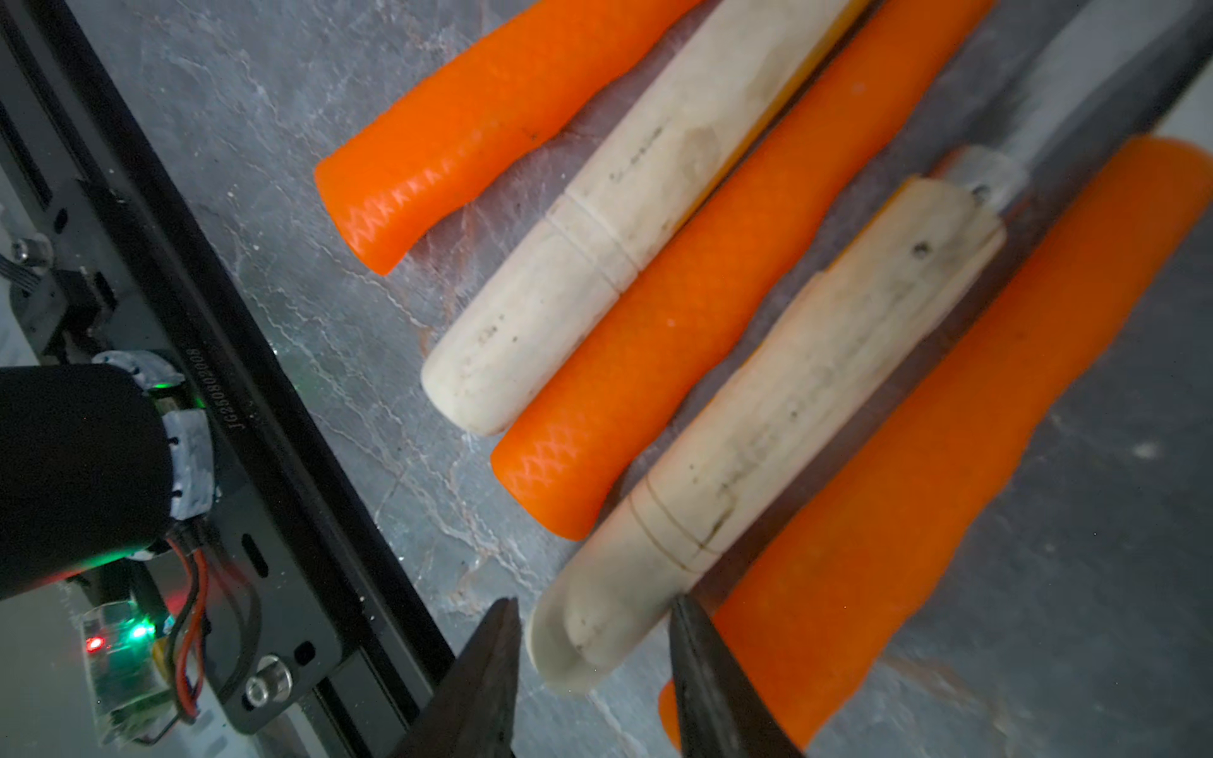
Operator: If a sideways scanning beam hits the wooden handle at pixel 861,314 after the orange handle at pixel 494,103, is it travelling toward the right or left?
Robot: Right
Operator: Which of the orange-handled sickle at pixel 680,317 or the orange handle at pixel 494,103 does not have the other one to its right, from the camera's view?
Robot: The orange-handled sickle
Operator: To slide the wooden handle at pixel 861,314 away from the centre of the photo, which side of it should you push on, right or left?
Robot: Left
